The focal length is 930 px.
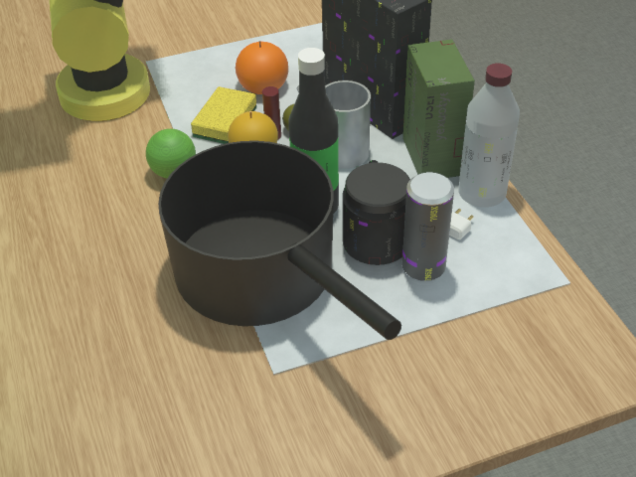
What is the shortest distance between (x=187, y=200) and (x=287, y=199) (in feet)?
0.422

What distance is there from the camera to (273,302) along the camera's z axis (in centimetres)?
104.9

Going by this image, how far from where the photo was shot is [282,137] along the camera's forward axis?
131.4 cm

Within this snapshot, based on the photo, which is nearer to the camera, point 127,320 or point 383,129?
point 127,320

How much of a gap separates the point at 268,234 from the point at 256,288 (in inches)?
6.29

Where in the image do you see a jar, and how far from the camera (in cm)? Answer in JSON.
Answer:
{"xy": [375, 213], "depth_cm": 107.1}

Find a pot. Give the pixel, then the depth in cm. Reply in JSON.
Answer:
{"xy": [256, 221], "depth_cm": 119.0}

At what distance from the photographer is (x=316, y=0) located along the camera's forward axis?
1576 millimetres

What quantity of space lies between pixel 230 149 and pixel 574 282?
446 mm

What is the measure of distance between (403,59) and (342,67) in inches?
4.96

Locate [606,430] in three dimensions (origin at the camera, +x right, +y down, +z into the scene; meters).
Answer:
(0.615, 0.410, 1.977)

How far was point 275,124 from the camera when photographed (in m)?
1.289

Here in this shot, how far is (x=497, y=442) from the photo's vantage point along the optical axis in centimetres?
95.9

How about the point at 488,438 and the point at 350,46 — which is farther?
the point at 350,46

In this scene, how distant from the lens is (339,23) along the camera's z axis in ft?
4.176

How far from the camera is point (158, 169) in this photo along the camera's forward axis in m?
1.222

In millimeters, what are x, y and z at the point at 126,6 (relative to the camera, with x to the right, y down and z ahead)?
(-325, -394, 1576)

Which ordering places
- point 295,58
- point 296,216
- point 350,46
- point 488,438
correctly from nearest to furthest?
point 488,438
point 296,216
point 350,46
point 295,58

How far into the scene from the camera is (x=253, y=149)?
3.723 ft
